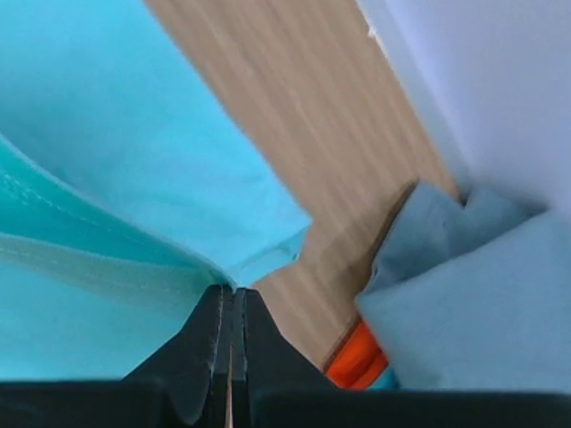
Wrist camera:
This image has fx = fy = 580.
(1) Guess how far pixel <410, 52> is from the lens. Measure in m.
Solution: Estimated at 0.445 meters.
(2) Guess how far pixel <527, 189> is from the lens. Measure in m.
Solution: Estimated at 0.473 meters.
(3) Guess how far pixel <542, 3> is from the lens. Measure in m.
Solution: Estimated at 0.365 meters.
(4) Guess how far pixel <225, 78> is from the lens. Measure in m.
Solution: Estimated at 0.343 meters.
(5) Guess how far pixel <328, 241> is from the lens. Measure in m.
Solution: Estimated at 0.390 meters.
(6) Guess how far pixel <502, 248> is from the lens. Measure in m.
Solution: Estimated at 0.382 meters.
